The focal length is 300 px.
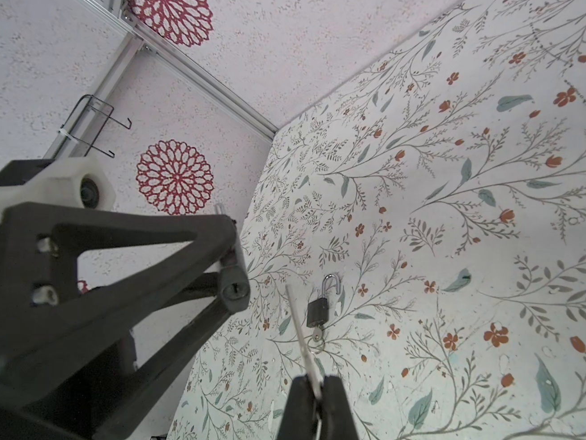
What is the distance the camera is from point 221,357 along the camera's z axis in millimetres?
544

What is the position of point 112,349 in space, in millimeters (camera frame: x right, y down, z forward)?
(-77, 52, 135)

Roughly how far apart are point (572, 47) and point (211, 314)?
0.37 metres

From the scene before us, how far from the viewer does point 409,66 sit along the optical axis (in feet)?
1.47

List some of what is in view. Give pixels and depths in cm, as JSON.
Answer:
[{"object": "thin silver metal key", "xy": [318, 332], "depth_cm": 36.2}, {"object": "round keyhole", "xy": [234, 289], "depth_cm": 14.1}, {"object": "floral table", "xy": [543, 240], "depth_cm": 21.4}]

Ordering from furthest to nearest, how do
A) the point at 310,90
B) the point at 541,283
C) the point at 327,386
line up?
the point at 310,90
the point at 541,283
the point at 327,386

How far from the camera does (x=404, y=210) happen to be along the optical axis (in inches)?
13.40

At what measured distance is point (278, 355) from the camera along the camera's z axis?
0.42 meters

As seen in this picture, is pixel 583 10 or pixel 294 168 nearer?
pixel 583 10

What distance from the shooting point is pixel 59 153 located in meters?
0.59

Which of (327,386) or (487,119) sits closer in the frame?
(327,386)

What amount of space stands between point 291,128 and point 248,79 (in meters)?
0.16

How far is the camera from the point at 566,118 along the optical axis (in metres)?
0.23

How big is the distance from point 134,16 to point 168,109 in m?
0.19

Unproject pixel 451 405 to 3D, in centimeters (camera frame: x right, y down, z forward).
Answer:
(12.2, 13.4, 22.0)

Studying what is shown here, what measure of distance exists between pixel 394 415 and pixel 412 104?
0.36m

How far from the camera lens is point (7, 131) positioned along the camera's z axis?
58.1cm

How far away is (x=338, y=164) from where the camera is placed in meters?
0.50
